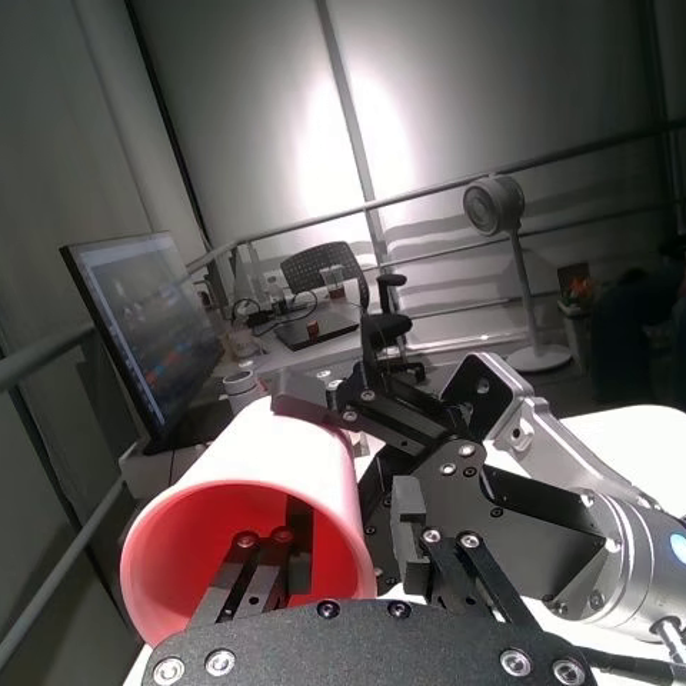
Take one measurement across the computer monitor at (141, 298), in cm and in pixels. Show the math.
True span ≈ 35.7 cm
Edges: (114, 240), (190, 400)
Span in the image = √((190 - 114)² + (400 - 240)²) = 177 px
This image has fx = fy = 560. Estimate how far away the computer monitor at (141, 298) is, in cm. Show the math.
Distance from the camera = focal length × true span / span in the image = 560 × 35.7 / 177 = 112.9 cm
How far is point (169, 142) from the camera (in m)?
3.02
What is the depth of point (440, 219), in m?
3.10
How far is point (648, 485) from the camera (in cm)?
57.0
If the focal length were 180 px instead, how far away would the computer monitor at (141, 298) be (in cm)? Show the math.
Distance from the camera = focal length × true span / span in the image = 180 × 35.7 / 177 = 36.3 cm
